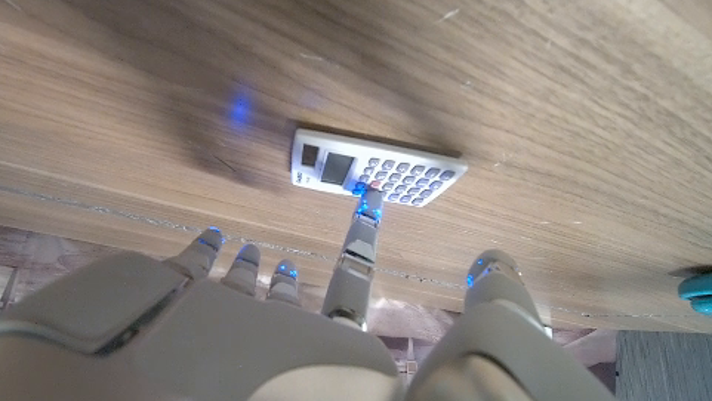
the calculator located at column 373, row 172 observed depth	7 inches.
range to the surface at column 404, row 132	6 inches.
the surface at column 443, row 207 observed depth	9 inches.
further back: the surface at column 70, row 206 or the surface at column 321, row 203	The surface at column 70, row 206.
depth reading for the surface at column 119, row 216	13 inches.
